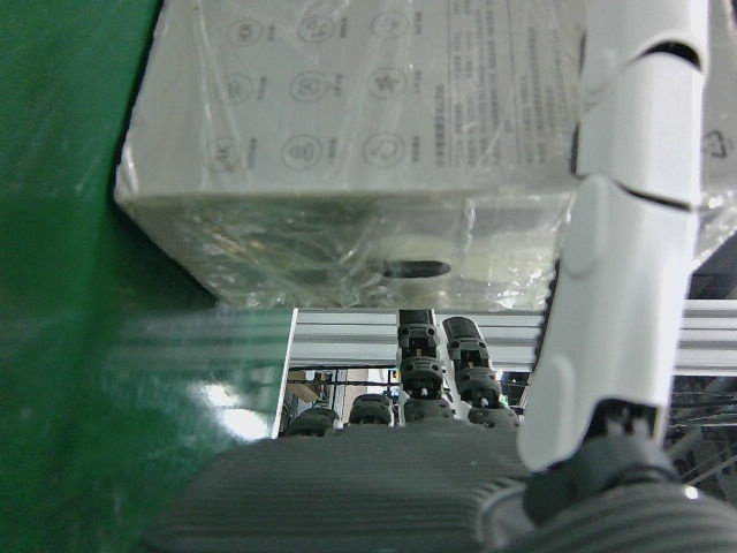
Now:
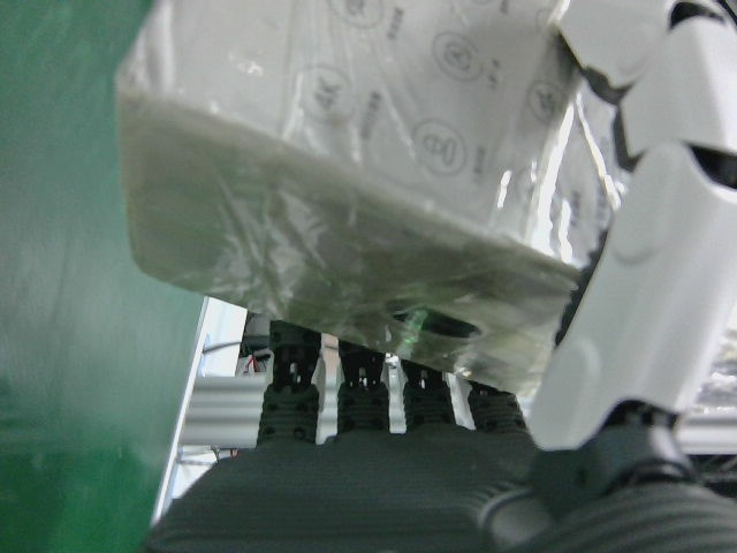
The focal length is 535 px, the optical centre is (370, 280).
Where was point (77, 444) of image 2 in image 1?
[235, 315]
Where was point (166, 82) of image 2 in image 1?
moved
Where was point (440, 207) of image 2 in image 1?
moved
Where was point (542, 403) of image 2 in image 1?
moved
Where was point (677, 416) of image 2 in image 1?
on the gripper
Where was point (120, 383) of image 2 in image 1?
hidden
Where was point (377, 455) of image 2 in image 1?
on the gripper
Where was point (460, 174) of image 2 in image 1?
moved
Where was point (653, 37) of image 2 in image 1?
moved
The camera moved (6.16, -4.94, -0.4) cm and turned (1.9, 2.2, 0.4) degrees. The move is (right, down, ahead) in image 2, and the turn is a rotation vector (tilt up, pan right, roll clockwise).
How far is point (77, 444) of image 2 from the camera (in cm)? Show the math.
Match in image 1: (235, 315)
Lens distortion: small
Corrected for the turn = (235, 315) rotated by (-1.9, -2.2, -0.4) degrees = (213, 334)
Parallax in x = 213 - 77 = 136 px
Pixels from centre = 213 - 370 = -157 px
Depth = (focal length * move right - pixels from centre * move ahead) / parallax = (535 * 6.16 - (-157) * (-0.4)) / 136 = (3295.6 - 62.8) / 136 = 3232.8 / 136 = 23.8 cm
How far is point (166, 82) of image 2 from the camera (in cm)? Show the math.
Match in image 1: it moved, so can't triangulate
Estimated depth ~ 7.7 cm
